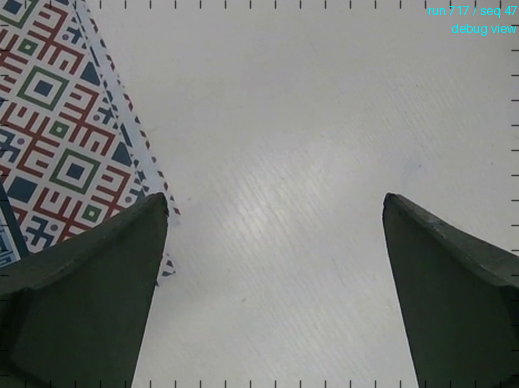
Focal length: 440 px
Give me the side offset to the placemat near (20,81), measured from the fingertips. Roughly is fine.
left by 174 mm
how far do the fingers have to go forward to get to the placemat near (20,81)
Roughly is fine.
~143 mm
